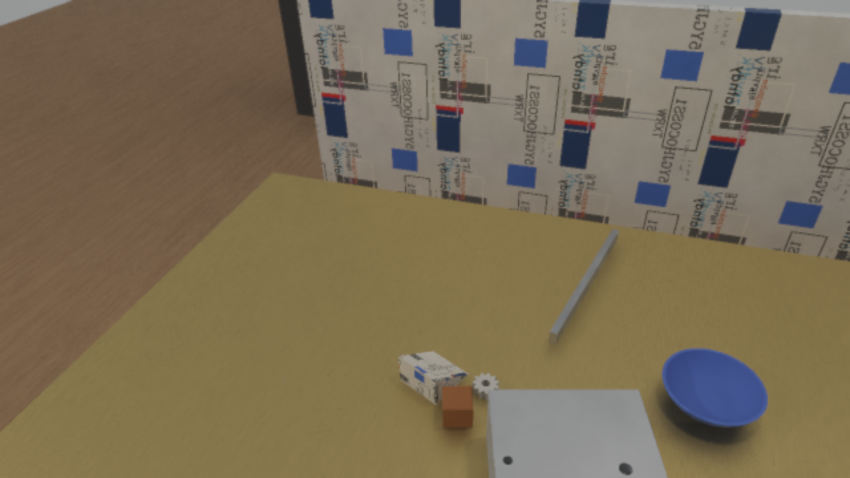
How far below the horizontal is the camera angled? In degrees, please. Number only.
36
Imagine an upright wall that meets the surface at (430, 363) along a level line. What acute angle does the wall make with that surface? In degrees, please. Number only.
55
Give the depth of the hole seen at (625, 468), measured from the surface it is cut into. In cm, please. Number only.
1
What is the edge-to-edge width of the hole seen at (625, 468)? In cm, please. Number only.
1
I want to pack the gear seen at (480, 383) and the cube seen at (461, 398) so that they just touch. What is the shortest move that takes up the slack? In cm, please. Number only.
1
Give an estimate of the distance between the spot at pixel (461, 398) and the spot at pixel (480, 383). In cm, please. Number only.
4
